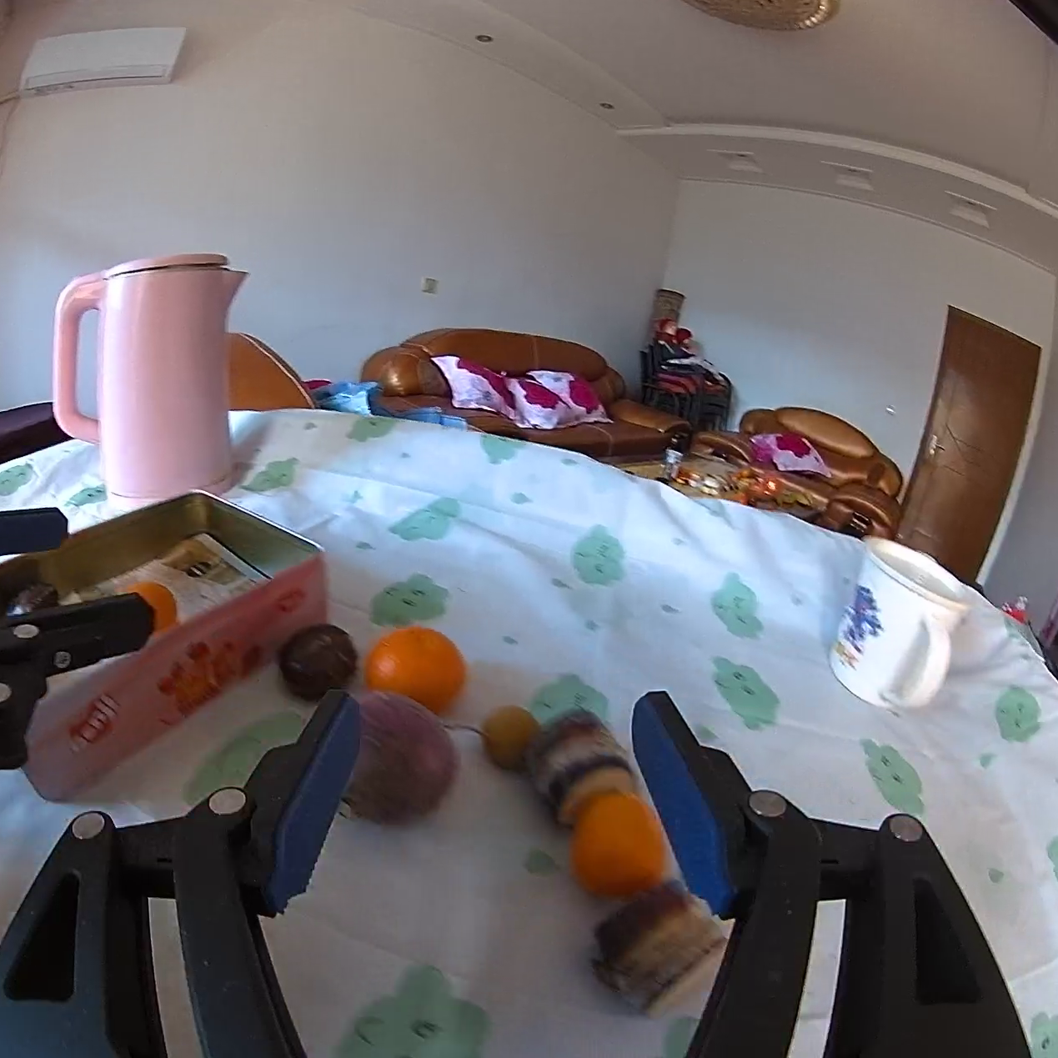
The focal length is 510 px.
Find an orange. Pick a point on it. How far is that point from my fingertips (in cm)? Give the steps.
Where the fingertips would meet: at (498, 707), depth ≈ 12.9 cm
Orange: at (415, 663), depth ≈ 22.3 cm
Forward = object depth - fingertip depth = 22.3 - 12.9 = 9.4 cm
Right of the fingertips ≈ -3.6 cm
Down from the fingertips ≈ 0.7 cm
Distance = √(forward² + right² + down²) = √(9.4² + (-3.6)² + 0.7²) = 10.1 cm
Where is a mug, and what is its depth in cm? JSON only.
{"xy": [893, 644], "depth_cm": 25.9}
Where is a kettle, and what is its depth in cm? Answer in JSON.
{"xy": [161, 429], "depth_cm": 36.4}
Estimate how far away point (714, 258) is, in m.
3.620
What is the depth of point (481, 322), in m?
3.026
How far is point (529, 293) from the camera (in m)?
3.168
